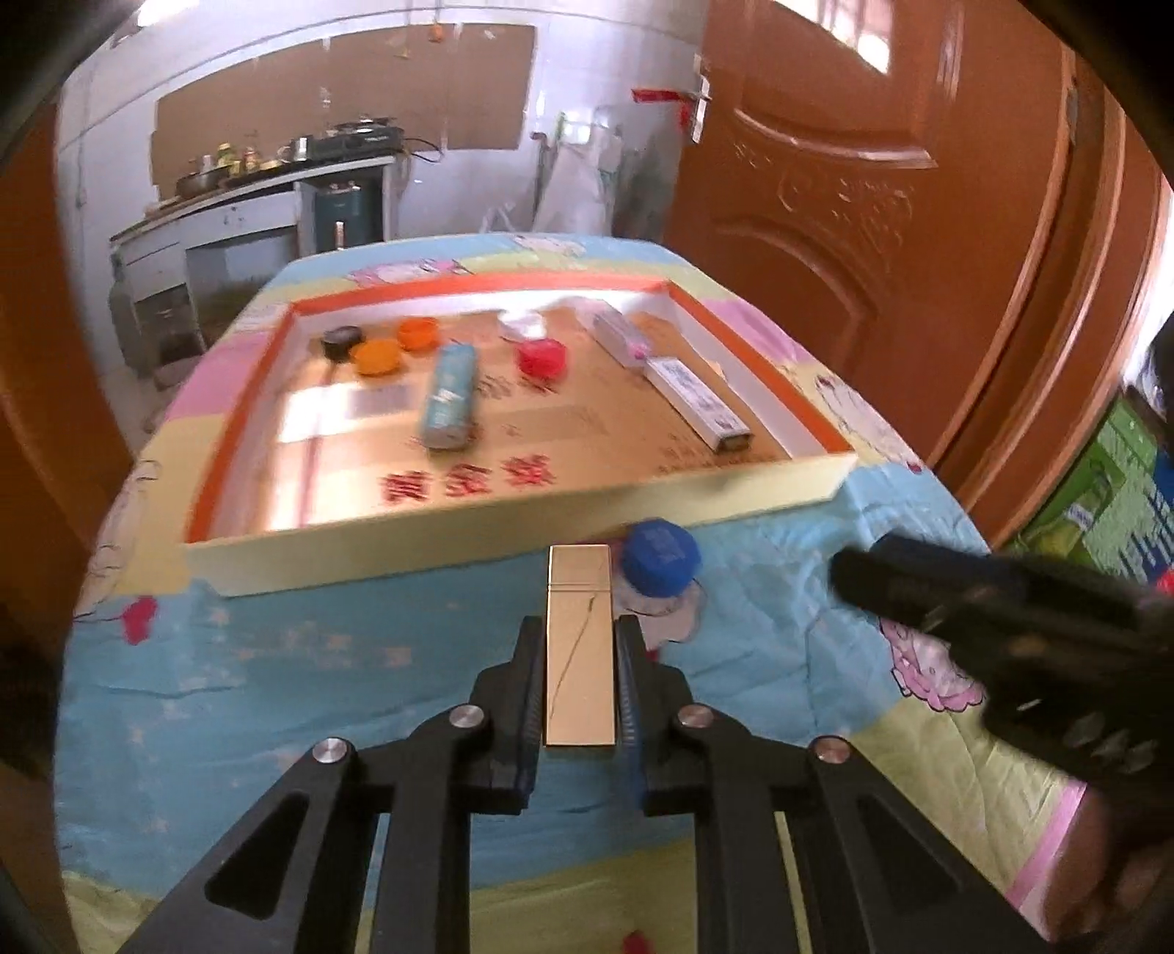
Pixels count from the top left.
Does dragging the black cap at <343, 338> rightward take it away from the middle of the image?

No

To slide the blue patterned cloth at <330, 660> to the horizontal centre of the photo, which way should it move, right or left?

Right

Looking at a see-through print of this image from the printed side, is the black cap at <343, 338> to the left or right of the red cap at <541, 358>?

Left

Making a collage where they overlap and the real depth order is kept, which of the blue bottle cap at <658, 553> or the black cap at <343, 338> goes in front?

The blue bottle cap

In a depth map where nearer surfaces are rendered brighter, which of the blue bottle cap at <658, 553> or the red cap at <541, 358> would appear brighter?

The blue bottle cap

